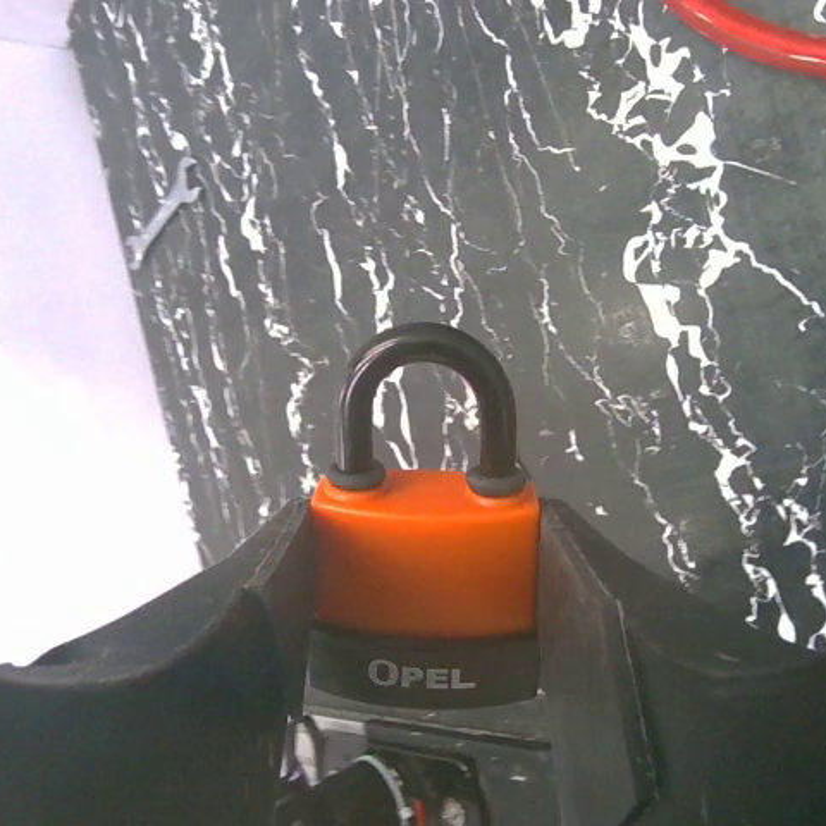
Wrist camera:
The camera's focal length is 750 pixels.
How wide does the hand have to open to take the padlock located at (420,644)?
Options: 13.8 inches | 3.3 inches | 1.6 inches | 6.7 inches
1.6 inches
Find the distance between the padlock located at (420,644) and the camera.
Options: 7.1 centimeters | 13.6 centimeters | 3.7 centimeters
13.6 centimeters
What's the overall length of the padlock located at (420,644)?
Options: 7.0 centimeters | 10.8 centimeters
7.0 centimeters
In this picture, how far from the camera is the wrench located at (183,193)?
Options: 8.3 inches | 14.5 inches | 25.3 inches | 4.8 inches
25.3 inches
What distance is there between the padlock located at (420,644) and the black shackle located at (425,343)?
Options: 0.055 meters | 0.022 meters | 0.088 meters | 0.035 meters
0.055 meters
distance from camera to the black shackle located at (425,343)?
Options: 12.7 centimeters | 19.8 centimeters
12.7 centimeters
